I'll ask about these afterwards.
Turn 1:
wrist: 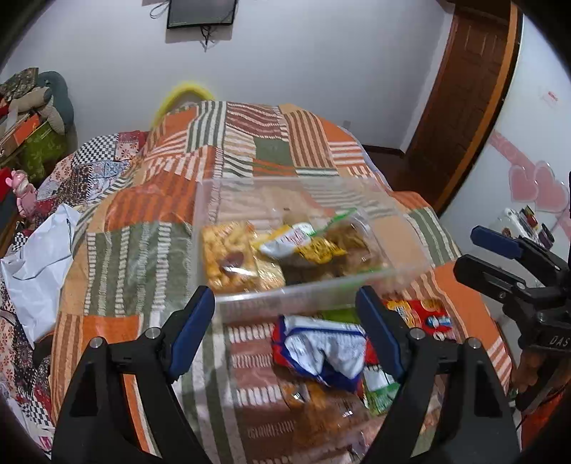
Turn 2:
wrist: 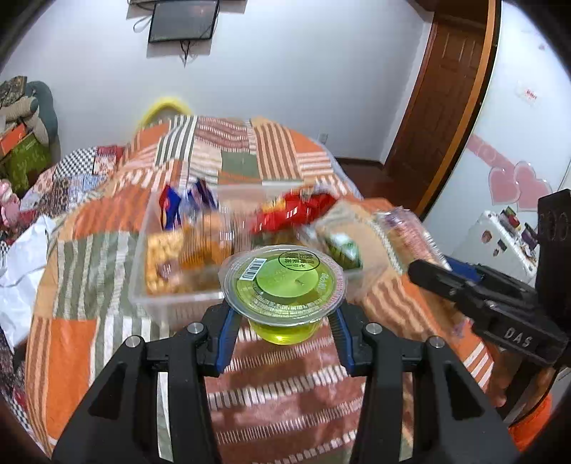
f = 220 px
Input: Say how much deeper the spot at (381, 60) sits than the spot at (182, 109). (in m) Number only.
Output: 0.200
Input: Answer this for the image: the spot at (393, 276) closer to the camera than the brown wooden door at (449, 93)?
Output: Yes.
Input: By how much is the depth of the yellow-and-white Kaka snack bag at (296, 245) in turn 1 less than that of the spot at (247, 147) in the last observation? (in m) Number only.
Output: 0.413
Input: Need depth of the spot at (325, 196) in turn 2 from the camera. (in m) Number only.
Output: 0.234
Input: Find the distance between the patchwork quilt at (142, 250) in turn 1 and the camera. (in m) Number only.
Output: 0.236
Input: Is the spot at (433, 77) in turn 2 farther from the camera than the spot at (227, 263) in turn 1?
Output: Yes.
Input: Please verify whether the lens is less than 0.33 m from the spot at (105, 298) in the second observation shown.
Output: Yes.
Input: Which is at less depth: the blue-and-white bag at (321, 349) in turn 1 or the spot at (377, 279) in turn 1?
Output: blue-and-white bag at (321, 349) in turn 1
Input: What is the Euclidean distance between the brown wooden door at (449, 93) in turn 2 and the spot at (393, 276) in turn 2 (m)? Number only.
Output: 2.044
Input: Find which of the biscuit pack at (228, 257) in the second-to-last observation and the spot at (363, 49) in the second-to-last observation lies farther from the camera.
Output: spot at (363, 49) in the second-to-last observation
